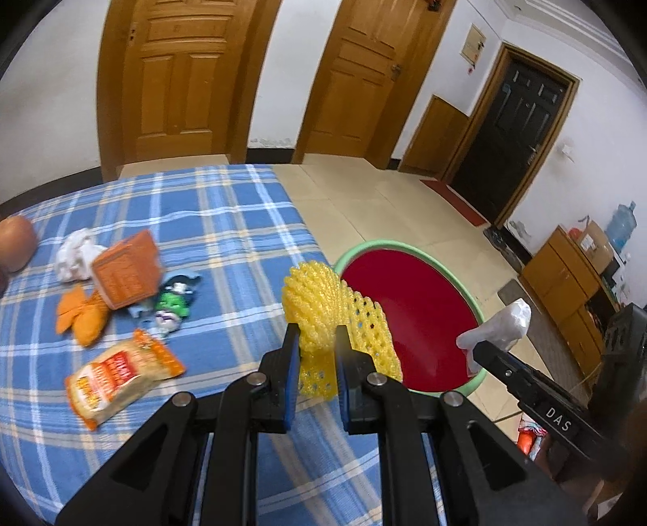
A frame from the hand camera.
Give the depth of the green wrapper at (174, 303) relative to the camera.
Roughly 17.4 cm.

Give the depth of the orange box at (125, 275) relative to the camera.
Roughly 14.2 cm.

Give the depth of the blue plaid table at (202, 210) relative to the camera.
Roughly 27.9 cm.

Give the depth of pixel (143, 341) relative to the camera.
Roughly 15.0 cm.

